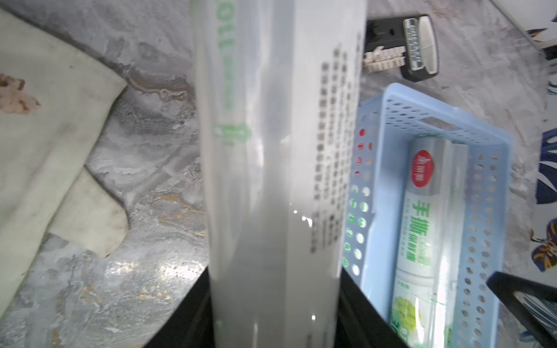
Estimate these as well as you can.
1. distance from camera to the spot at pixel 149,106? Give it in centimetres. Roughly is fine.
18
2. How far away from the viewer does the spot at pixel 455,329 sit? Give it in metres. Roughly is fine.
0.27
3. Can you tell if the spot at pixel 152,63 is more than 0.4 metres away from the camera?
no
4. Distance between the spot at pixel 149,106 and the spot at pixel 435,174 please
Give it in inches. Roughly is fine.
14
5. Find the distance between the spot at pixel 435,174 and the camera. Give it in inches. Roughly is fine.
11
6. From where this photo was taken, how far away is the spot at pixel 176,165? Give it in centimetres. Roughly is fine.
19
